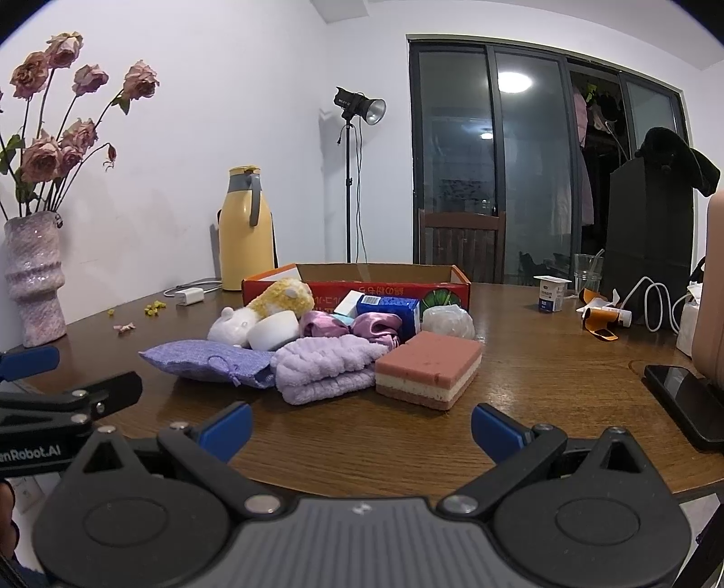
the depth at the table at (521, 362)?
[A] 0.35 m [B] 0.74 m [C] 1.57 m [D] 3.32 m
[A] 0.35 m
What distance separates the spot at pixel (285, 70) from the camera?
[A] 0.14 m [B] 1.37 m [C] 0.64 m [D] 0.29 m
[B] 1.37 m
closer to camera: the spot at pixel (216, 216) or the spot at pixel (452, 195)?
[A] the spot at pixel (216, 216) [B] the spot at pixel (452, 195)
[A] the spot at pixel (216, 216)
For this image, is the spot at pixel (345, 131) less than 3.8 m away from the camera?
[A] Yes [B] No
[A] Yes
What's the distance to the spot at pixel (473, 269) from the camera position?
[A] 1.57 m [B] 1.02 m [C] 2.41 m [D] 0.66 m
[A] 1.57 m
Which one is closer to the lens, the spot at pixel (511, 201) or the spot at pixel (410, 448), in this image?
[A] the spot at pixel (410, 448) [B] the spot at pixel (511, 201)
[A] the spot at pixel (410, 448)
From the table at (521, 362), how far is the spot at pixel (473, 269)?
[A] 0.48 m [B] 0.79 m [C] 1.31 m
[C] 1.31 m
